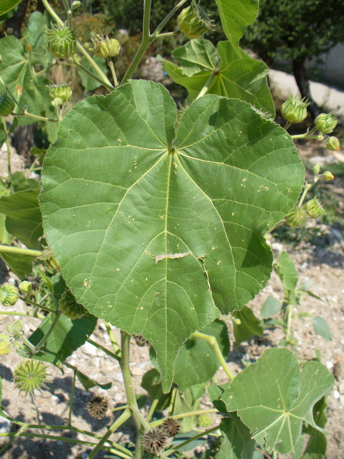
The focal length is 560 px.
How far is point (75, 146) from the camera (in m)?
0.31
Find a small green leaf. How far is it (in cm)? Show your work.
Location: (278, 397)
Edges: (248, 427), (317, 361)
Size in pixels = √((317 - 248)² + (427 - 361)²) = 95 px
Physical size ≈ 7.0 cm
Depth = focal length · physical size / size in pixels = 560 · 7.0 / 95 = 41.3 cm
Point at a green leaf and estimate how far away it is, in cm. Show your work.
Location: (166, 209)
Edges: (129, 333), (200, 98)
Size in pixels = √((200 - 129)² + (333 - 98)²) = 245 px
Physical size ≈ 13.8 cm
Depth = focal length · physical size / size in pixels = 560 · 13.8 / 245 = 31.5 cm
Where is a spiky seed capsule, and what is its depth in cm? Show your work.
Location: (30, 376)
Edges: (18, 388), (42, 362)
Size in pixels = √((42 - 18)² + (388 - 362)²) = 35 px
Physical size ≈ 2.1 cm
Depth = focal length · physical size / size in pixels = 560 · 2.1 / 35 = 33.6 cm
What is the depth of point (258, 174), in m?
0.32
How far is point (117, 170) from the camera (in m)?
0.32
